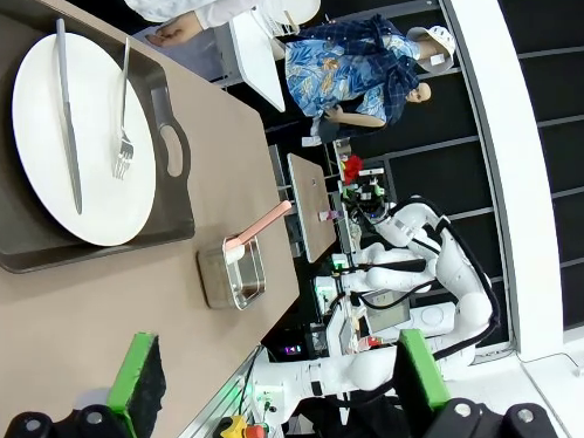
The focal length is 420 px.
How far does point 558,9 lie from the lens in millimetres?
3984

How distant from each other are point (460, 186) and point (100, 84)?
4.664 m

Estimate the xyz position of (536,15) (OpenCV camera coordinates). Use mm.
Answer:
(2910, -2390, 4043)

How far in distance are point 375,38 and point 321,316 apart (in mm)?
1428

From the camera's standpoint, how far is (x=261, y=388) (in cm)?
113.4

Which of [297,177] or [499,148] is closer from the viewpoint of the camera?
[297,177]

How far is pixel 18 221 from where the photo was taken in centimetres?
33.5

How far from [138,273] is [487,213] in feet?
15.547

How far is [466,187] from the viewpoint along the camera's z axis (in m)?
4.585

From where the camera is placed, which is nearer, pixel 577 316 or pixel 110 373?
pixel 110 373

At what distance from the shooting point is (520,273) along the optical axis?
169.77 inches

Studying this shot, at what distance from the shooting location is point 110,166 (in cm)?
48.1

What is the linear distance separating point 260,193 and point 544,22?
15.767 feet

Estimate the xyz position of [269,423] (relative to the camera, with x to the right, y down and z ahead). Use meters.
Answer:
(-0.061, 0.597, 1.146)

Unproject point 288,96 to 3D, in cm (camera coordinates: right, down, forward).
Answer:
(-1.5, -61.2, 207.2)

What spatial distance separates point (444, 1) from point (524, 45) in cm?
106.0

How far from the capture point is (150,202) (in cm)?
53.7

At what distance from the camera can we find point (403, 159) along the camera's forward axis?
15.436 ft

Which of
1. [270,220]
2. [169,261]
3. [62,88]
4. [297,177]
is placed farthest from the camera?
[297,177]

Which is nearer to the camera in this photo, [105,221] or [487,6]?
[105,221]

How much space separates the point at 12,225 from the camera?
327 mm

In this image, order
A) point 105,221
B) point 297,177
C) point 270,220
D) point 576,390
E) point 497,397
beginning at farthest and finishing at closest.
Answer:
point 497,397 → point 576,390 → point 297,177 → point 270,220 → point 105,221

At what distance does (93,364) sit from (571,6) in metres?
5.799
